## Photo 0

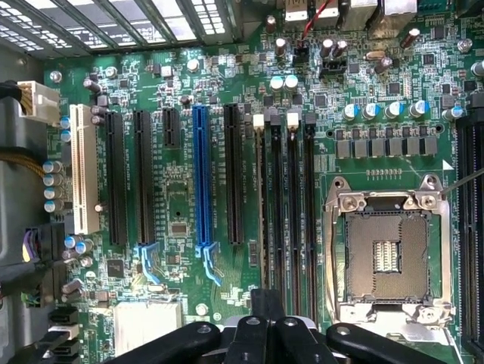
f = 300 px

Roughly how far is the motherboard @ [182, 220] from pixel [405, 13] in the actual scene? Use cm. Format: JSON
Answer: {"answer_cm": 18.0}
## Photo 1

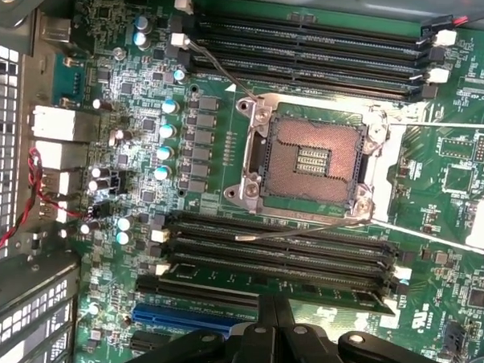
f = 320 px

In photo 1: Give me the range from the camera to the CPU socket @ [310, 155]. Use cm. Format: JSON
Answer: {"answer_cm": 19.9}
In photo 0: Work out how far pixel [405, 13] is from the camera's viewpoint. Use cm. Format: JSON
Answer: {"answer_cm": 15.9}
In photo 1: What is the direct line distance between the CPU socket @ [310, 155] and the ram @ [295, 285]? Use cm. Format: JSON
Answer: {"answer_cm": 8.2}
